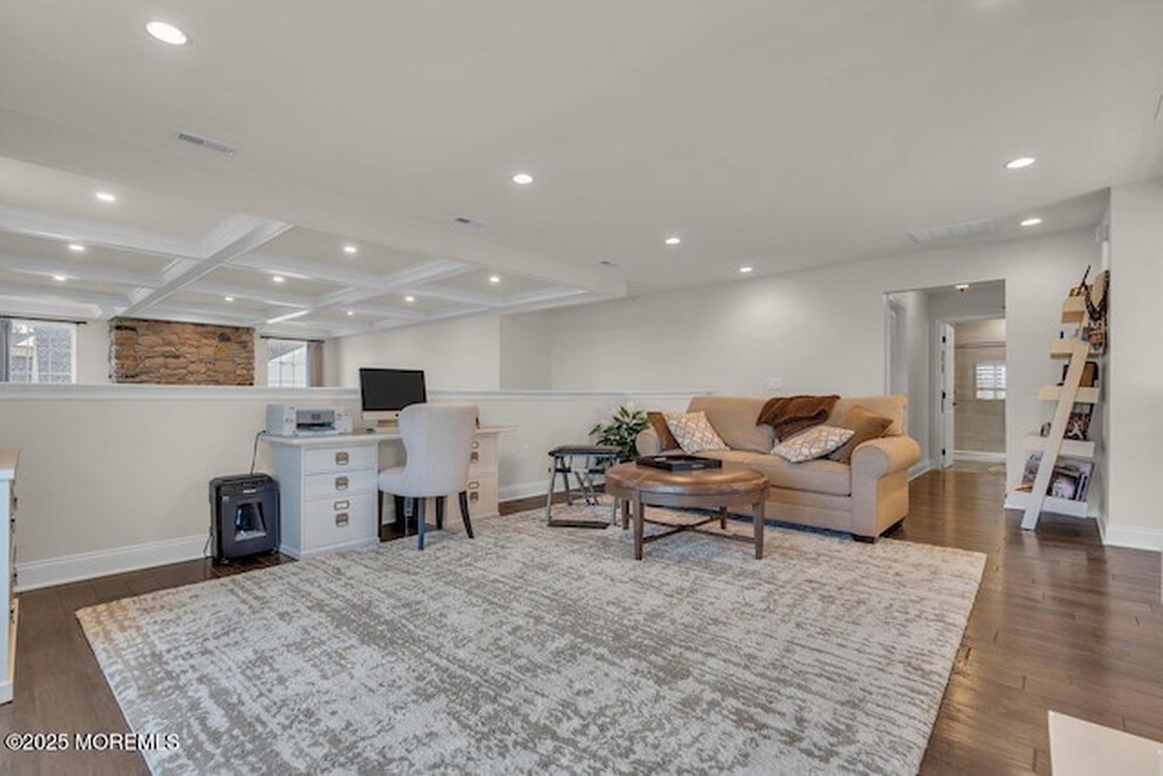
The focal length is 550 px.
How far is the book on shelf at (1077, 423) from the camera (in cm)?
427.7
